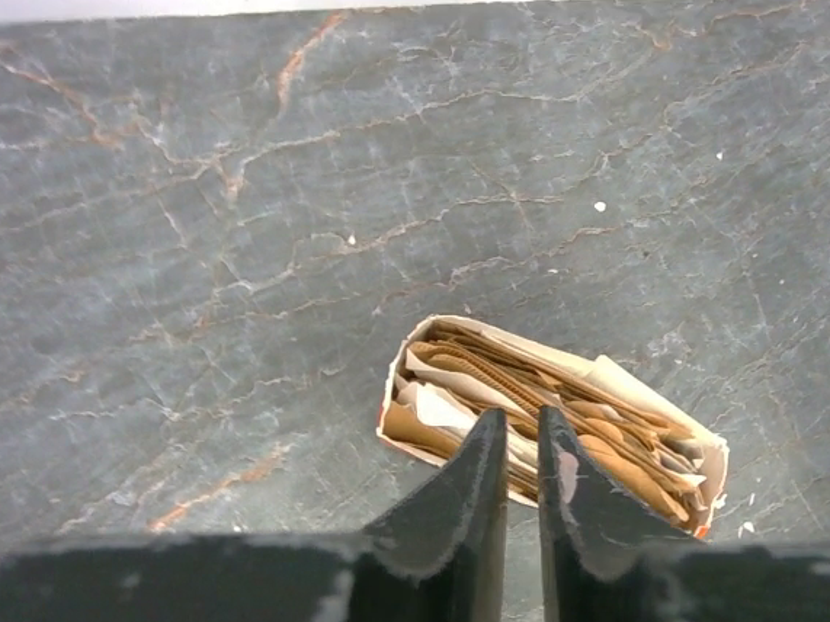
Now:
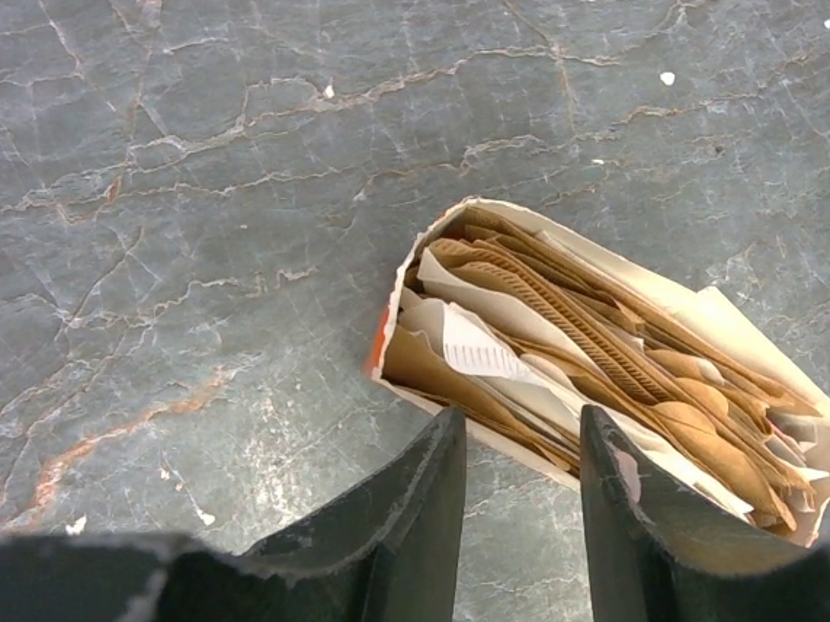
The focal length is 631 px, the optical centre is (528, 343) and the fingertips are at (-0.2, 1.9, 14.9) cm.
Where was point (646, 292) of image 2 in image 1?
[560, 364]
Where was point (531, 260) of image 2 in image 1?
[478, 350]
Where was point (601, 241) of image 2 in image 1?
[555, 330]
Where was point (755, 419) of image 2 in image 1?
[643, 443]
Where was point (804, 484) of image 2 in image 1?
[692, 487]
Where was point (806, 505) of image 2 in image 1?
[699, 504]
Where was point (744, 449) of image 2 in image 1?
[641, 465]
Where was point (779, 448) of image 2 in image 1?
[670, 462]
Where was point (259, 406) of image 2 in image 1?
[307, 472]
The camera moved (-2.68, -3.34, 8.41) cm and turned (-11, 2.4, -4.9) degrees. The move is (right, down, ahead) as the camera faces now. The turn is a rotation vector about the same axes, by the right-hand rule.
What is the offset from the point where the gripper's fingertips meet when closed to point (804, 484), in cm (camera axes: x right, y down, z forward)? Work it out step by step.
Match in image 1: (692, 487)
Lens distortion: small
Without the rotation = (692, 487) rotated by (11, -2.4, 4.9) degrees = (653, 375)
Shift in x = 653 − 804 = -151 px
Pixels from centre = 653 − 528 = 125 px
Depth = (focal length × move right − pixels from centre × move ahead) ÷ shift = (631 × (-2.68) − 125 × 8.41) ÷ (-151) = (-1691.08 − 1051.25) ÷ (-151) = -2742.33 ÷ (-151) = 18.2 cm
Right of the camera = (x − centre x) × depth ÷ focal length = (804 − 528) × 18.2 ÷ 631 = 8.0 cm
Down from the camera = (y − centre y) × depth ÷ focal length = (484 − 343) × 18.2 ÷ 631 = 4.1 cm
From the fingertips = (right, down, depth) − fingertips = (8.0, 4.1, 18.2) − (-0.2, 1.9, 14.9) = (8.2, 2.2, 3.3) cm
Between the fingers? no
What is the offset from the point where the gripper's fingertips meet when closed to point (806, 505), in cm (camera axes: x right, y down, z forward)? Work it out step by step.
Match in image 1: (699, 504)
Lens distortion: small
Without the rotation = (699, 504) rotated by (11, -2.4, 4.9) degrees = (657, 391)
Shift in x = 657 − 806 = -149 px
Pixels from centre = 657 − 528 = 129 px
Depth = (focal length × move right − pixels from centre × move ahead) ÷ shift = (631 × (-2.68) − 129 × 8.41) ÷ (-149) = (-1691.08 − 1084.89) ÷ (-149) = -2775.97 ÷ (-149) = 18.6 cm
Right of the camera = (x − centre x) × depth ÷ focal length = (806 − 528) × 18.6 ÷ 631 = 8.2 cm
Down from the camera = (y − centre y) × depth ÷ focal length = (505 − 343) × 18.6 ÷ 631 = 4.8 cm
From the fingertips = (right, down, depth) − fingertips = (8.2, 4.8, 18.6) − (-0.2, 1.9, 14.9) = (8.4, 2.9, 3.7) cm
Between the fingers? no
